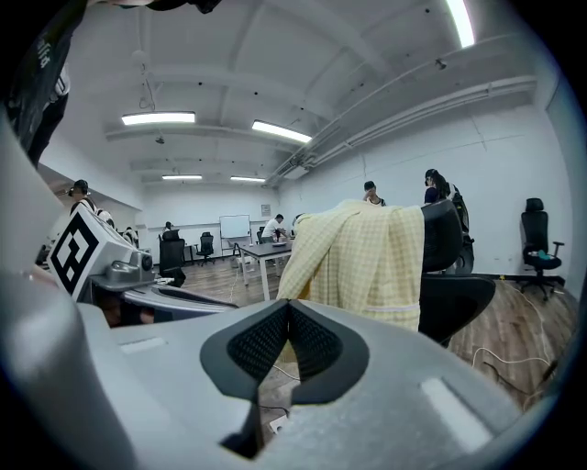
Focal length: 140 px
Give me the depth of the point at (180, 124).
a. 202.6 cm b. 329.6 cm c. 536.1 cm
a
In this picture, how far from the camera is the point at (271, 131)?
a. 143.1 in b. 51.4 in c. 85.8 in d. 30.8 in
c
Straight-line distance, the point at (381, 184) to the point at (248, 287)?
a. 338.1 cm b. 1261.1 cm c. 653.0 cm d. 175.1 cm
a
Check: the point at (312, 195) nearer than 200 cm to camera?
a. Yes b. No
b
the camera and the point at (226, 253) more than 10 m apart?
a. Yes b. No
b
